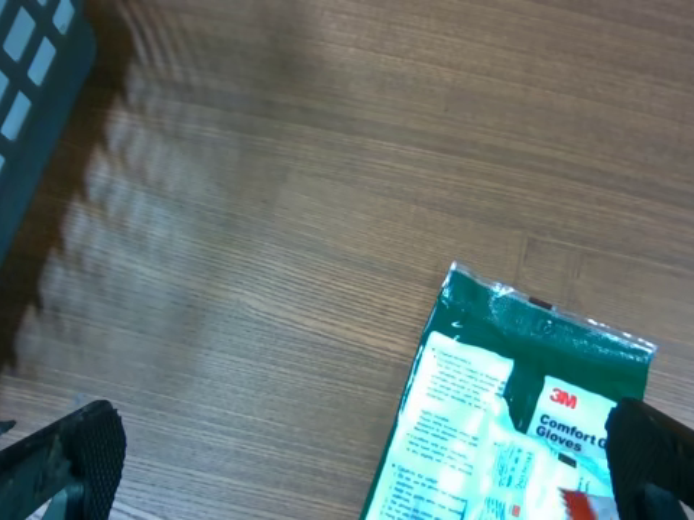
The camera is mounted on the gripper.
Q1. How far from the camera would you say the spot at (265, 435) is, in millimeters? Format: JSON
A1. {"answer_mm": 275}

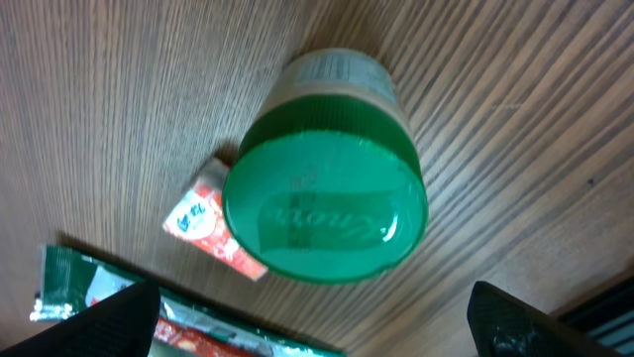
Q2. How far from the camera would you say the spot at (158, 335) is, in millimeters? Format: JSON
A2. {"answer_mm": 295}

